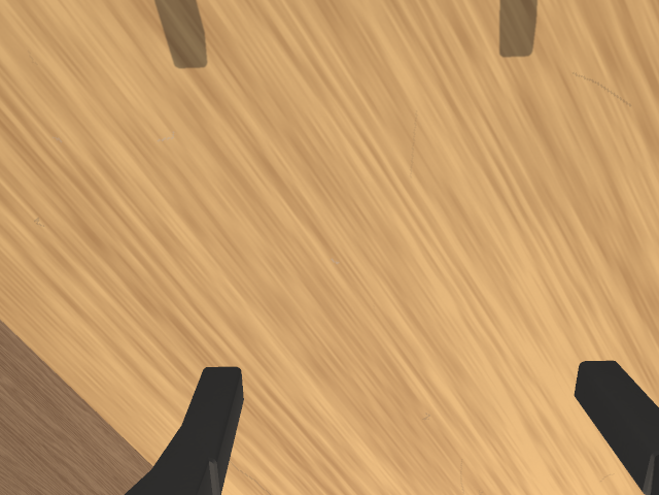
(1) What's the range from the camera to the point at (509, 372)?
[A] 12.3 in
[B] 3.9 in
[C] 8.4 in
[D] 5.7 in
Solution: C
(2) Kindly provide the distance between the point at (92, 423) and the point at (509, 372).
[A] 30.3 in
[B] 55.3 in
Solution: B
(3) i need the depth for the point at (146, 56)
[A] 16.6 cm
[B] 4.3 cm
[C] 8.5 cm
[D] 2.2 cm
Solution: A
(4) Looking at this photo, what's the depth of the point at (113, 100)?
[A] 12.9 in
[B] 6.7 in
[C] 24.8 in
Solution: B
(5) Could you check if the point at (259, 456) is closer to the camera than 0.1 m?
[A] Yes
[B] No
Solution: B
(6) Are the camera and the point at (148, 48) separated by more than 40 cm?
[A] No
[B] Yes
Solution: A
